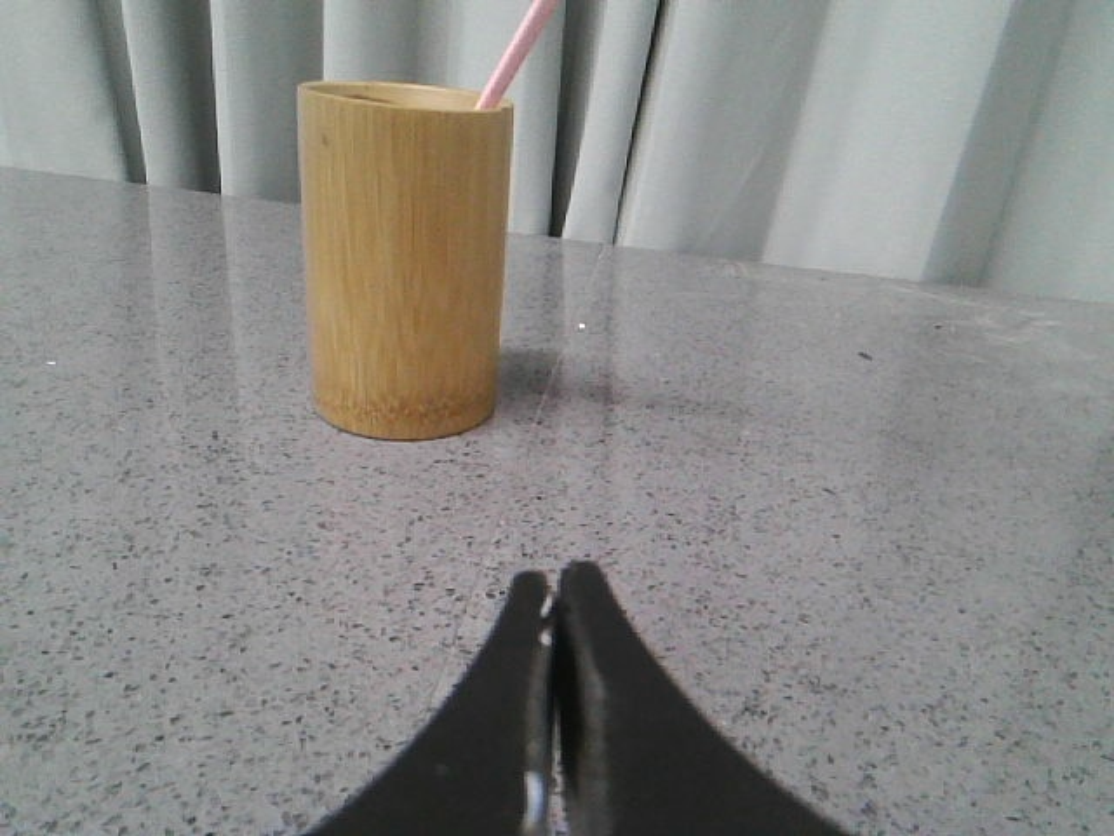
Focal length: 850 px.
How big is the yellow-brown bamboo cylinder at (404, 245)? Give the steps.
True size ~ 14.7 cm
Endpoints: (404, 84), (404, 438)
Size in the image = 438 - 84 = 354 px
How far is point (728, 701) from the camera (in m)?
0.229
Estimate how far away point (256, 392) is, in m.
0.372
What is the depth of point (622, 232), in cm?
67.9
